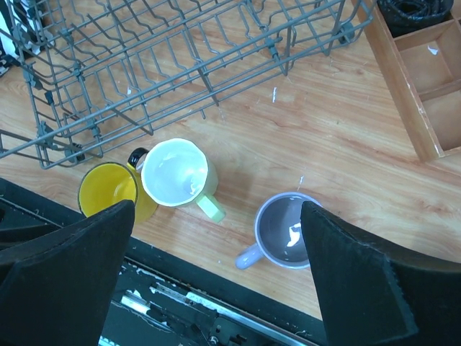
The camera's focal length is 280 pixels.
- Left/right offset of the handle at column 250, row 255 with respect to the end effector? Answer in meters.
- right 0.033m
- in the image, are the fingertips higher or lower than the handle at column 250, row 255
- higher
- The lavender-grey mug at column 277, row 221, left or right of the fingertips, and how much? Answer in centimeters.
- right 7.9cm
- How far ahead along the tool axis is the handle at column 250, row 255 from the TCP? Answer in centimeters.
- around 6.2cm
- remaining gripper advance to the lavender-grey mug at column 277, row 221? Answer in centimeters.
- around 12.8cm
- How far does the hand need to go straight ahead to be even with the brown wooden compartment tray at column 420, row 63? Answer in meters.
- around 0.312m
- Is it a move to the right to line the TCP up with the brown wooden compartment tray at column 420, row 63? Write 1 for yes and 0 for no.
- 1
